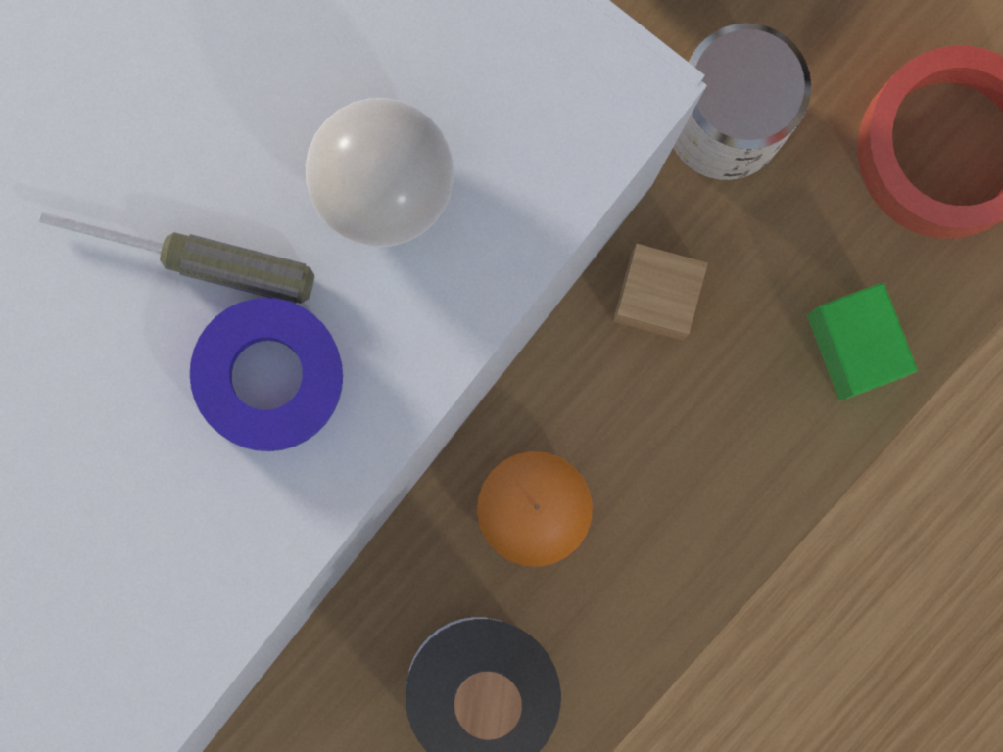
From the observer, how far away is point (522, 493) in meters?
1.58

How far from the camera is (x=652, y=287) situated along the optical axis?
160.5 cm

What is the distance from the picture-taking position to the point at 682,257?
63.27 inches

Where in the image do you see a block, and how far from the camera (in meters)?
(660, 292), 1.605 meters

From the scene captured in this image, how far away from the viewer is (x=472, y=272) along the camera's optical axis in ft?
4.33

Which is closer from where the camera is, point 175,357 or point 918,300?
point 175,357

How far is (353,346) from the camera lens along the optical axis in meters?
1.32

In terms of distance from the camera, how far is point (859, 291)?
1.59 m

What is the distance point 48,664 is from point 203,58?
0.28 meters

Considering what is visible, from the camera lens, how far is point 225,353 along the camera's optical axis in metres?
1.30

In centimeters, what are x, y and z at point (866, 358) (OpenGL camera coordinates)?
(19.6, 0.9, -159.0)

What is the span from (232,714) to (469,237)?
1.349ft

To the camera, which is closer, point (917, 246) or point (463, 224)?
point (463, 224)

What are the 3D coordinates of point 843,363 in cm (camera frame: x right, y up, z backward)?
(18.4, 0.7, -159.0)

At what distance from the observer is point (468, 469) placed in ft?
5.37

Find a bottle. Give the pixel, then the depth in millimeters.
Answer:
(482, 689), 1327 millimeters

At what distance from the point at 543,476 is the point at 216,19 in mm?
366

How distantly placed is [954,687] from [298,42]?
52.51 inches
